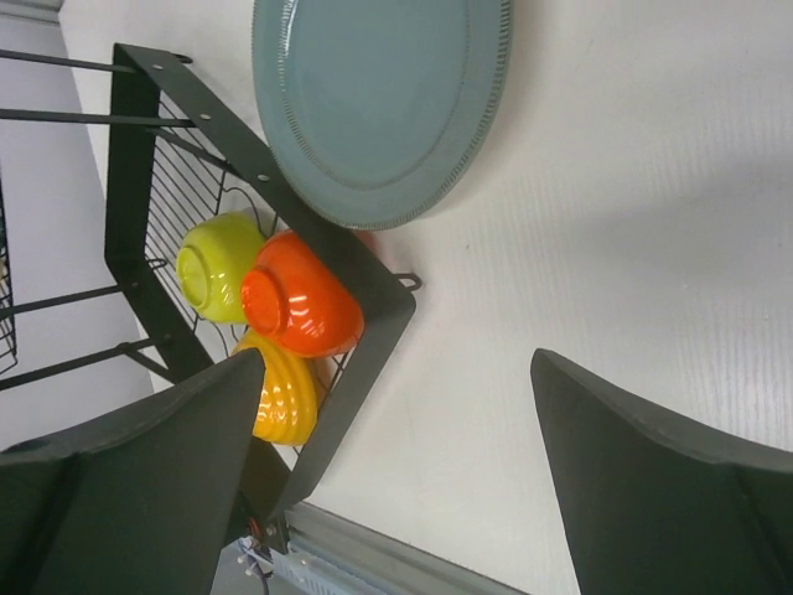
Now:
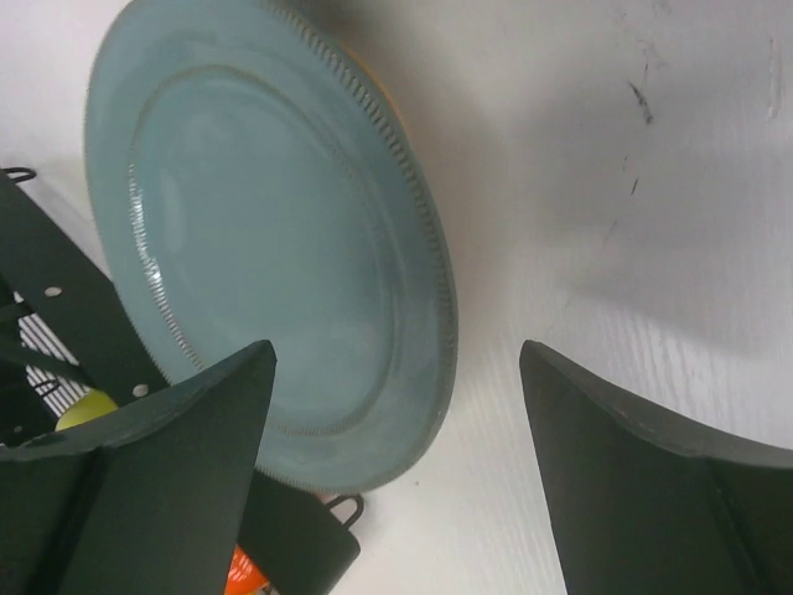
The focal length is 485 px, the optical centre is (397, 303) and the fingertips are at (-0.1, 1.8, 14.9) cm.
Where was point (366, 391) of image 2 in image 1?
[438, 134]
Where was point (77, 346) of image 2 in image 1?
[223, 147]
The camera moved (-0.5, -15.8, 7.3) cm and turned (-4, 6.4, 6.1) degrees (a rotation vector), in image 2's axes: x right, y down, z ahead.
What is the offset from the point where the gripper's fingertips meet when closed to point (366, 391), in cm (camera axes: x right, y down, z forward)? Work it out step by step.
Same point in image 1: (438, 134)
Lens distortion: small
Corrected for the turn = (438, 134) rotated by (4, -6.4, -6.1) degrees = (364, 95)
Disparity in y = 95 - 391 = -296 px
Pixels from centre = 95 - 303 = -208 px
Depth = (focal length * move down - pixels from centre * move ahead) / disparity = (485 * (-15.8) - (-208) * 7.3) / (-296) = (-7663 - (-1518.4)) / (-296) = -6144.6 / (-296) = 20.8 cm
Right of the camera = (x - centre x) * depth / focal length = (366 - 397) * 20.8 / 485 = -1.3 cm
Down from the camera = (y - centre y) * depth / focal length = (391 - 303) * 20.8 / 485 = 3.8 cm
From the fingertips = (right, down, depth) - fingertips = (-1.3, 3.8, 20.8) - (-0.1, 1.8, 14.9) = (-1.2, 2.0, 5.9) cm
Between the fingers? no
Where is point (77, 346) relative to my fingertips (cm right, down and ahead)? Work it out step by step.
Same point in image 1: (223, 147)
Lens distortion: small
Corrected for the turn = (223, 147) rotated by (4, -6.4, -6.1) degrees = (135, 124)
Disparity in y = 124 - 346 = -222 px
Pixels from centre = 124 - 303 = -179 px
Depth = (focal length * move down - pixels from centre * move ahead) / disparity = (485 * (-15.8) - (-179) * 7.3) / (-222) = (-7663 - (-1306.7)) / (-222) = -6356.3 / (-222) = 28.6 cm
Right of the camera ≈ -19.2 cm
Down from the camera ≈ 2.5 cm
From the fingertips = (right, down, depth) - fingertips = (-19.2, 2.5, 28.6) - (-0.1, 1.8, 14.9) = (-19.1, 0.7, 13.7) cm
Between the fingers? no
